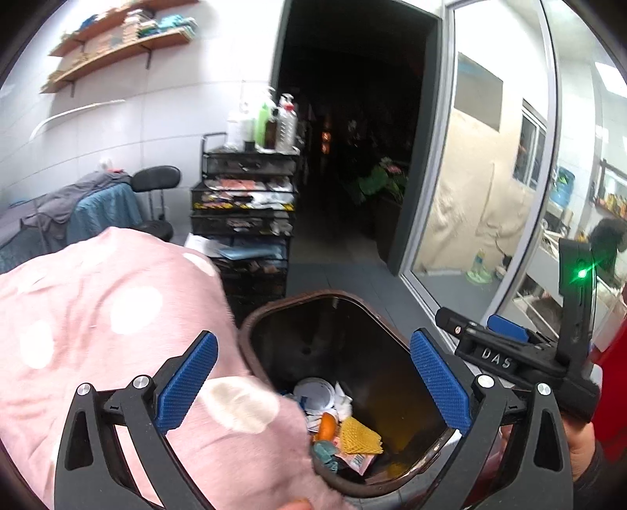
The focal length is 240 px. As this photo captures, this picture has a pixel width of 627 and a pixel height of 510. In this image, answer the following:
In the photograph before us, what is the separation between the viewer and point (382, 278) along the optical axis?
67.54 inches

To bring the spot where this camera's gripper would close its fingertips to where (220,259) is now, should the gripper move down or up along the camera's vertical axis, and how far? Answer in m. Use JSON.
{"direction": "up", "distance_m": 0.048}

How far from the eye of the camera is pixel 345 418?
1.353 feet

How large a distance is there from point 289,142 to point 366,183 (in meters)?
1.371

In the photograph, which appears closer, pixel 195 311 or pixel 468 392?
pixel 468 392

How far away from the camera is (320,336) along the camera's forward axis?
0.429 metres

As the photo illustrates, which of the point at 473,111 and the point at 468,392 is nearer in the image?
the point at 468,392

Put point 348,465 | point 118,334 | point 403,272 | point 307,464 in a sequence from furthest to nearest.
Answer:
point 403,272
point 348,465
point 118,334
point 307,464

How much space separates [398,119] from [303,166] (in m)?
1.497

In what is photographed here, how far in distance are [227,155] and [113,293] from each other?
65.1 centimetres

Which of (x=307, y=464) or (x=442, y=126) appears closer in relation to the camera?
(x=307, y=464)

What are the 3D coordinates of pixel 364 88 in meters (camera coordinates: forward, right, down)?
(2.012, 0.527, -1.845)

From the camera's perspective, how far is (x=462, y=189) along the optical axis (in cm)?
142.2

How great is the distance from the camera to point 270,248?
0.853 metres

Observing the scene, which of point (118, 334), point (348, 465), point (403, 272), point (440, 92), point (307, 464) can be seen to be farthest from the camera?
point (403, 272)

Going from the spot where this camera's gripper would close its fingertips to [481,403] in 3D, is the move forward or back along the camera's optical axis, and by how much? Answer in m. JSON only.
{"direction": "back", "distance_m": 0.077}

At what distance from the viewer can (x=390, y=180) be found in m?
2.181

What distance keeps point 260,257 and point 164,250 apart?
0.471m

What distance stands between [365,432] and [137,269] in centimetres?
48.0

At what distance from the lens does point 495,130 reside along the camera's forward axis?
3.970ft

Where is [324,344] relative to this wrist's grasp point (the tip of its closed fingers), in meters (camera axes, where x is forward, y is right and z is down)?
(0.310, 0.019, 0.120)

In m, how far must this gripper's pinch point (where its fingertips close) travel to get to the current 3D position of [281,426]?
0.109

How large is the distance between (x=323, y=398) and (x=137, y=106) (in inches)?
63.44

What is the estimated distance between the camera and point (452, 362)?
3.10 inches

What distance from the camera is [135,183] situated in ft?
3.240

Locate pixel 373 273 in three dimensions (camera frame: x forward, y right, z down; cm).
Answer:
(177.8, 44.1, 7.5)

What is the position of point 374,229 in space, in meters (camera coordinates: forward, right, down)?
(2.475, 0.631, -0.357)
